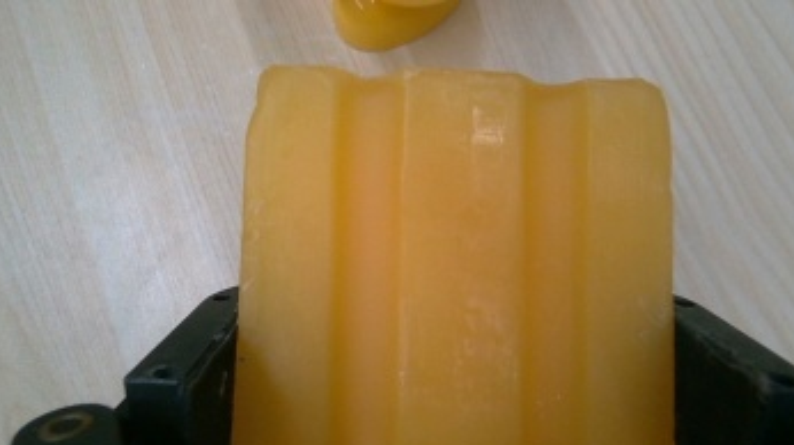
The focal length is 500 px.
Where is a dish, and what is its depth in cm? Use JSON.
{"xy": [391, 24], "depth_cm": 16.1}
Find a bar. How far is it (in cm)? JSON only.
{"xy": [460, 310], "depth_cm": 7.3}
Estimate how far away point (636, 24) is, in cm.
18.0
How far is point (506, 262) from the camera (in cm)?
7.4
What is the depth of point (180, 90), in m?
0.172
